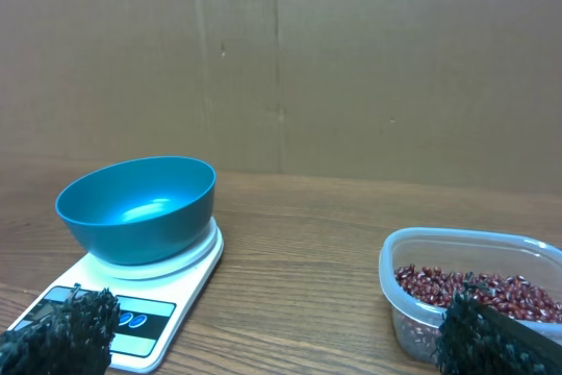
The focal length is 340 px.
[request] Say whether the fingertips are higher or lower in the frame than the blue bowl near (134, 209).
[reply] Lower.
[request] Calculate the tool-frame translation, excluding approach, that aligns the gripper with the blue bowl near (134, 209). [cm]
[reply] Left: 19.6 centimeters, down: 14.0 centimeters.
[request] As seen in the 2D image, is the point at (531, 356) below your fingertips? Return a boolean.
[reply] True.
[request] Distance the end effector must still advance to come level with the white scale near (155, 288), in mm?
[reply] 193 millimeters.
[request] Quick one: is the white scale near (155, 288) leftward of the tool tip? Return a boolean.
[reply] True
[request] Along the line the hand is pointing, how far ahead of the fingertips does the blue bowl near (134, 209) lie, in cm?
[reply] 31.4 centimeters.
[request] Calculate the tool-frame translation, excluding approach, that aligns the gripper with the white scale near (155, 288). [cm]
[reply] Left: 13.0 centimeters, down: 16.4 centimeters.
